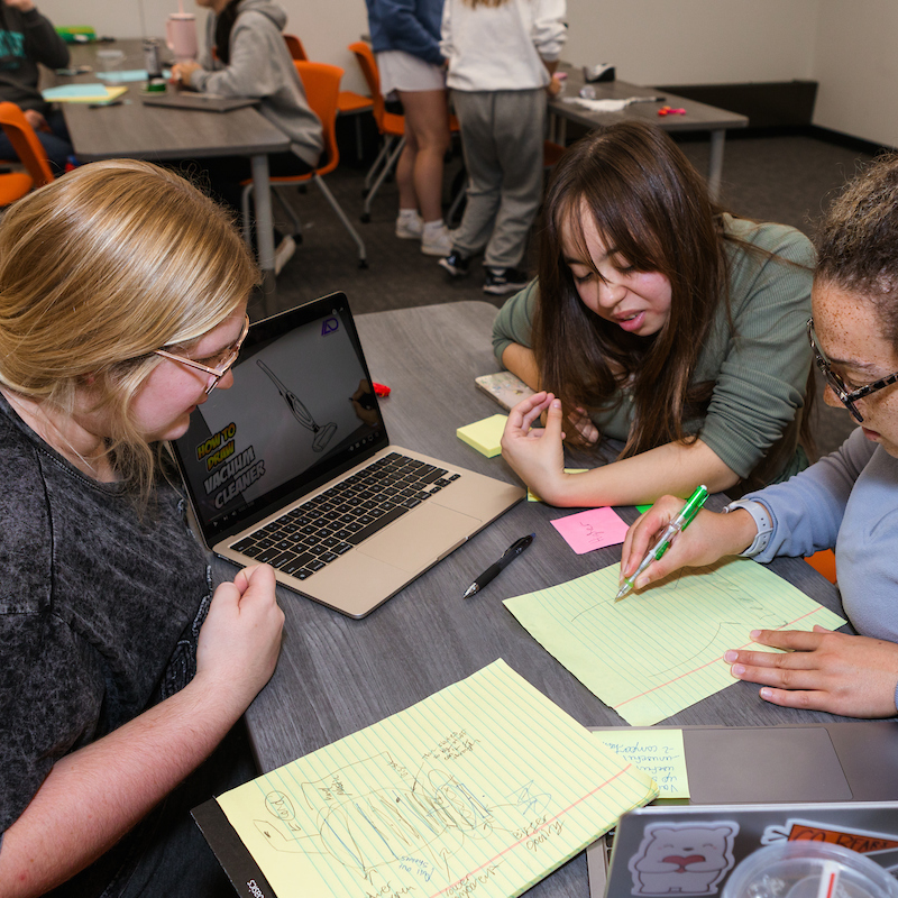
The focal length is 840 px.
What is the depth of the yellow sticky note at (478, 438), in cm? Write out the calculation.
Edges: (456, 433), (503, 433)
True size parallel to the image plane ~ 7.5 cm
Apparent size = 503 - 456 = 47 px
Distance = focal length * true size / apparent size = 840 * 7.5 / 47 = 134.0 cm
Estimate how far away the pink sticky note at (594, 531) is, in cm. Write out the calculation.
Edges: (551, 520), (628, 528)
True size parallel to the image plane ~ 10.6 cm
Apparent size = sqrt((628 - 551)**2 + (528 - 520)**2) = 77 px
Distance = focal length * true size / apparent size = 840 * 10.6 / 77 = 115.6 cm
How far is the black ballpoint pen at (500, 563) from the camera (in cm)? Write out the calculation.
Edges: (464, 598), (532, 534)
True size parallel to the image plane ~ 11.6 cm
Apparent size = sqrt((532 - 464)**2 + (598 - 534)**2) = 93 px
Distance = focal length * true size / apparent size = 840 * 11.6 / 93 = 104.8 cm
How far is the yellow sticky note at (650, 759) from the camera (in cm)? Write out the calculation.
Edges: (593, 733), (682, 733)
True size parallel to the image plane ~ 8.5 cm
Apparent size = 682 - 593 = 89 px
Distance = focal length * true size / apparent size = 840 * 8.5 / 89 = 80.2 cm
